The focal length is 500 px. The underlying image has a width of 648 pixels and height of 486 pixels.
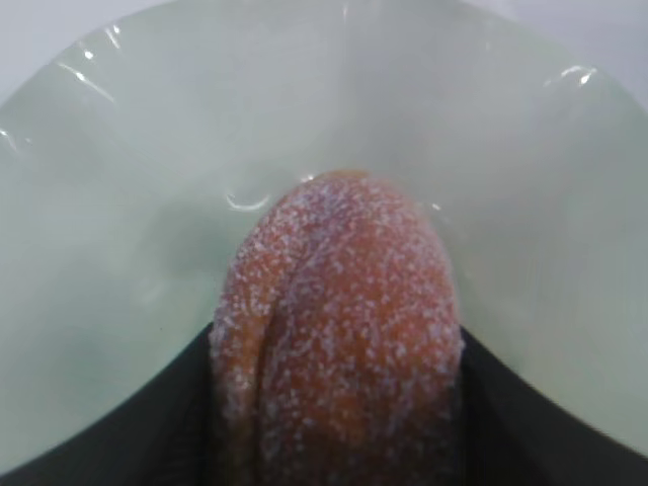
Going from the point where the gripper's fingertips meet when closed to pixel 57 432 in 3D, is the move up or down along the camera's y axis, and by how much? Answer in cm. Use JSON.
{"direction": "down", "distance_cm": 2.8}

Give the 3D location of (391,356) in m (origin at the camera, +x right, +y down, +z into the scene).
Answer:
(0.012, 0.023, 0.088)

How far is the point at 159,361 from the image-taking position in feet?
0.547

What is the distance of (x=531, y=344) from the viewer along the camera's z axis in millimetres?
170

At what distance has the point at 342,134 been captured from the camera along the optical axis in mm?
168

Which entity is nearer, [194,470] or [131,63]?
[194,470]

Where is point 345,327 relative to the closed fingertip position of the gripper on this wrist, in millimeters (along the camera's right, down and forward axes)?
(1, -14, -31)

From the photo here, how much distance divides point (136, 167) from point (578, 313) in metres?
0.149

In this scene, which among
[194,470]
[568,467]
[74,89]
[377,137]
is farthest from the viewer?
[377,137]

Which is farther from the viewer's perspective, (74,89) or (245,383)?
(74,89)

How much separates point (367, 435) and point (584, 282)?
11.0 centimetres

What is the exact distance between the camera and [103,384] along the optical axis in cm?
15.9

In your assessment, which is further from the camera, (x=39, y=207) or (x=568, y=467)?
(x=39, y=207)

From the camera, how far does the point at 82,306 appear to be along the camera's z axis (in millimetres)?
157

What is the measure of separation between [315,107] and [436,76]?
0.039 m

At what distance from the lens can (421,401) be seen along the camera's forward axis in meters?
0.088

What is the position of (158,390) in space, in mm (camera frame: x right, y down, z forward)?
(-29, 28, 87)

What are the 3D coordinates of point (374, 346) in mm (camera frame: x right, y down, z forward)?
(9, 21, 88)

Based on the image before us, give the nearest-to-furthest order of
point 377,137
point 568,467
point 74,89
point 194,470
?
point 568,467, point 194,470, point 74,89, point 377,137

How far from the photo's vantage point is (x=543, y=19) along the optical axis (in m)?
0.206

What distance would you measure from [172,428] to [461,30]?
0.129 m

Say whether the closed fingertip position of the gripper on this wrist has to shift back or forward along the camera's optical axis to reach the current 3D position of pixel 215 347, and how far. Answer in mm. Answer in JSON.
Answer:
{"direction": "back", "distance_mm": 20}

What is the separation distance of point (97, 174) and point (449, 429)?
12.2cm

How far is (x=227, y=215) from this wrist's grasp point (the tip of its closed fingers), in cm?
7.3

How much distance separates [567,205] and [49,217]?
157 millimetres

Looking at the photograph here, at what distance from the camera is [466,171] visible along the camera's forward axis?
16.6 centimetres

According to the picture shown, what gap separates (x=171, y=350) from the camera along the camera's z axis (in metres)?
0.168
